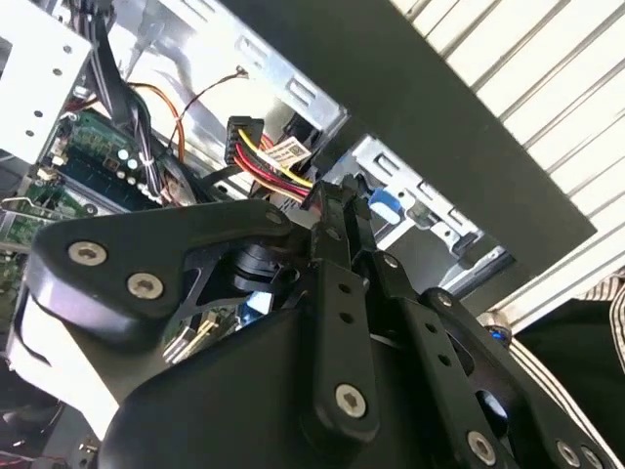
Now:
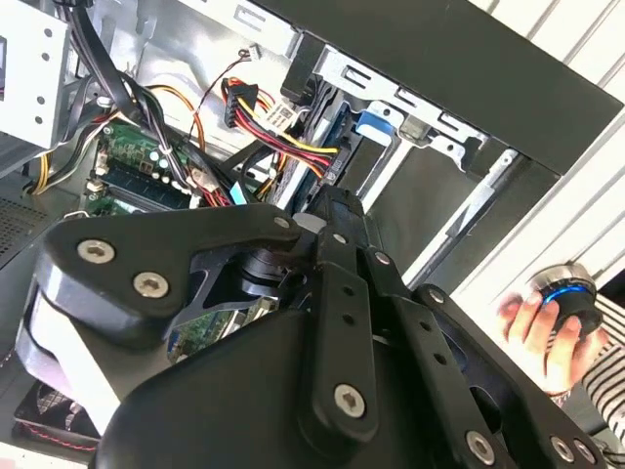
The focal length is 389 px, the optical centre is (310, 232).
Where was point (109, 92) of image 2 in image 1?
[108, 103]
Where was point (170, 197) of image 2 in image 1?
[134, 201]
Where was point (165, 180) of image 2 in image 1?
[131, 181]
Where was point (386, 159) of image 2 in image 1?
[387, 232]
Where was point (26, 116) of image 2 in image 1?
[17, 128]
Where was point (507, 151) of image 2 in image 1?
[496, 248]
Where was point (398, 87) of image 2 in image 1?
[422, 181]
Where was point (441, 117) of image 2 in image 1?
[451, 212]
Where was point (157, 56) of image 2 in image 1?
[148, 51]
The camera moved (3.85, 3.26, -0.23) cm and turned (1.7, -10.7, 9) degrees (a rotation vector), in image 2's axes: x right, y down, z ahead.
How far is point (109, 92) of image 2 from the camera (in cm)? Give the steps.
Same point in image 1: (108, 103)
Lens distortion: small
Without the rotation = (108, 103) rotated by (-1.7, 10.7, -9) degrees = (179, 150)
Shift in x = 179 - 109 = 70 px
Pixels from centre = 179 - 310 = -131 px
Depth = (focal length * move right - pixels from centre * move ahead) / shift = (389 * 3.85 - (-131) * (-0.23)) / 70 = (1497.65 - 30.13) / 70 = 1467.52 / 70 = 21.0 cm
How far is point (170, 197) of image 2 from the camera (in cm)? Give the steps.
Same point in image 1: (134, 201)
Lens distortion: small
Without the rotation = (134, 201) rotated by (-1.7, 10.7, -9) degrees = (214, 235)
Shift in x = 214 - 170 = 44 px
Pixels from centre = 214 - 310 = -96 px
Depth = (focal length * move right - pixels from centre * move ahead) / shift = (389 * 3.85 - (-96) * (-0.23)) / 44 = (1497.65 - 22.08) / 44 = 1475.57 / 44 = 33.5 cm
